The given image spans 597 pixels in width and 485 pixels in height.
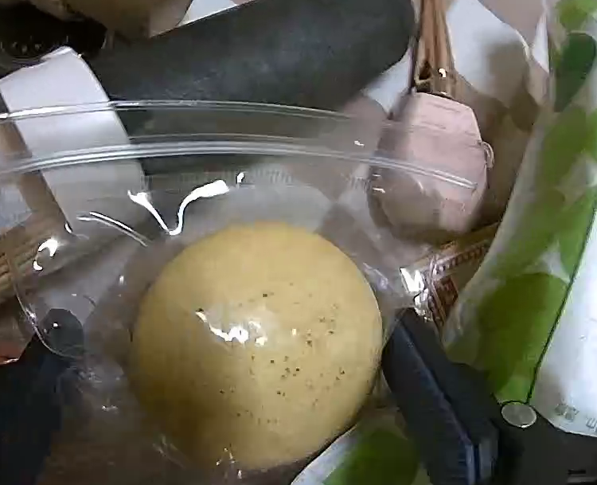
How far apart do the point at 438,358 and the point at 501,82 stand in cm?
12.1

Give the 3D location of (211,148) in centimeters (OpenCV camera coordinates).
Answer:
(-2.0, -2.1, 11.0)

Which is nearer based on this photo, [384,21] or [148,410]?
[148,410]

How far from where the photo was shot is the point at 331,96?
134 millimetres

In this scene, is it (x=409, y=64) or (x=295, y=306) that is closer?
(x=295, y=306)

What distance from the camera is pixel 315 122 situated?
0.13 metres

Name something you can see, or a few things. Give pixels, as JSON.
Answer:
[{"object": "clear bag", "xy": [229, 150]}]

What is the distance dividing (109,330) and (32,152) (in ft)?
0.14

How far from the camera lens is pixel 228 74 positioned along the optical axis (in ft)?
0.37

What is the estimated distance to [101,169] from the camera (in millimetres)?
96

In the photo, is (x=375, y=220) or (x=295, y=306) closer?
(x=295, y=306)

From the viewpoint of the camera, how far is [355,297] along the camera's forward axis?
0.325 ft

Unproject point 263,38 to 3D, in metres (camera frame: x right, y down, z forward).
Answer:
(-0.008, -0.052, 0.117)

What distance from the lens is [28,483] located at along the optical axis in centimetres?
6.5

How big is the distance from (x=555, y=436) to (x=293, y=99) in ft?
0.33

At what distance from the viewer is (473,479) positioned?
2.75 inches

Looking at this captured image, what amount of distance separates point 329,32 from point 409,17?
0.128ft

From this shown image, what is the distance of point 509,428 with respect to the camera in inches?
2.95
